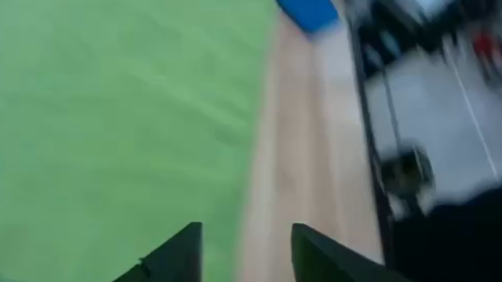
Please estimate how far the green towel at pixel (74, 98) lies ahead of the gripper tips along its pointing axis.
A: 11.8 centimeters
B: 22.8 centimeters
A: 11.8 centimeters

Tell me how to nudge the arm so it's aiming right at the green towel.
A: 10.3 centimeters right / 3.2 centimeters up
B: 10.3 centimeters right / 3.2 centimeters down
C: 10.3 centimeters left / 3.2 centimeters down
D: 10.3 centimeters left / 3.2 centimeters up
D: 10.3 centimeters left / 3.2 centimeters up

